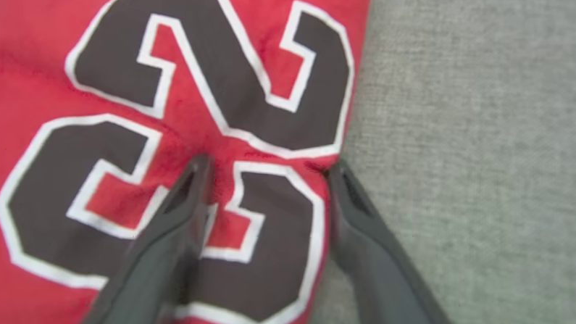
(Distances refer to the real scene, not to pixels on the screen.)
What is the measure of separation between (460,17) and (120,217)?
0.115 meters

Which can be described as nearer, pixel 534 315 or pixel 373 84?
pixel 534 315

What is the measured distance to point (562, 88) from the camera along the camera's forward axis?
0.309 feet

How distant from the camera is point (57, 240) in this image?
0.082m

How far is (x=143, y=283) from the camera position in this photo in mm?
67

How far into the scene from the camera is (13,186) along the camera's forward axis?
0.278 feet

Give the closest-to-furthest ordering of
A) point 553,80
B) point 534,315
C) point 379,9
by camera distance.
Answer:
point 534,315 → point 553,80 → point 379,9

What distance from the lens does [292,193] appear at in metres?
0.091

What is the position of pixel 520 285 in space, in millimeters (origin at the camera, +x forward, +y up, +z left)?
(78, -26, -50)

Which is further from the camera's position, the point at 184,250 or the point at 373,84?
the point at 373,84

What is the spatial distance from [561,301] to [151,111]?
10.5 centimetres

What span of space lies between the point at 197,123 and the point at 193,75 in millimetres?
13

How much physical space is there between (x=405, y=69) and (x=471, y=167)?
1.35 inches

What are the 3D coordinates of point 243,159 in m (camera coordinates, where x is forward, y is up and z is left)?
(0.097, 0.001, 0.012)

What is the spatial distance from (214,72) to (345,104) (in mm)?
37

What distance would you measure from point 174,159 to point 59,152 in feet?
0.095

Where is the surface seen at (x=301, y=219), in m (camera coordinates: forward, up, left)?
(0.088, -0.014, -0.003)

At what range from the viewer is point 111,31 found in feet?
0.321

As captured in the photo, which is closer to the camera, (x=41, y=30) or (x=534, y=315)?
(x=534, y=315)

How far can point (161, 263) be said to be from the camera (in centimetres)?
7.1

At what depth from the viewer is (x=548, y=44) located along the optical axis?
0.101 metres

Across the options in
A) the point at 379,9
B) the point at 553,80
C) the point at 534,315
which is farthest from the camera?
the point at 379,9

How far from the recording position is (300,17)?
9.9 centimetres
